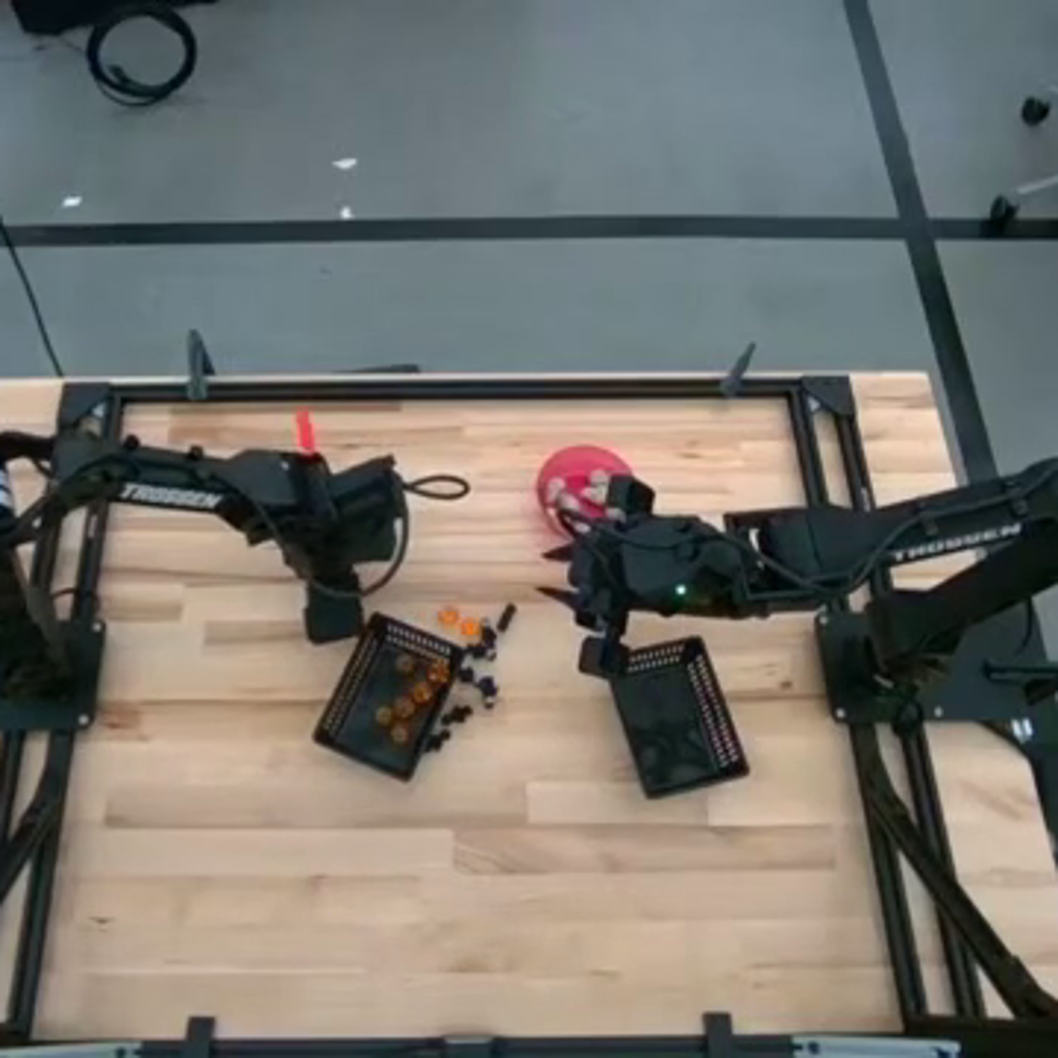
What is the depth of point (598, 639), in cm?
81.1
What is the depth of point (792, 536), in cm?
72.4
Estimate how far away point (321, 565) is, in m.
0.966
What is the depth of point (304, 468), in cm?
89.9
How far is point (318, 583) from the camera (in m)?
1.005
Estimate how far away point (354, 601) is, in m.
0.982
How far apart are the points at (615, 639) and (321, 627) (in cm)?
31.7
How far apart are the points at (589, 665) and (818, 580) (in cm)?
20.3
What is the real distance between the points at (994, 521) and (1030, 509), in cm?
2.4
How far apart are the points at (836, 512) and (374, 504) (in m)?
0.412
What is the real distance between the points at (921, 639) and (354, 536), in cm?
56.0
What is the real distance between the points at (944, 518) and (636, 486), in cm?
25.0
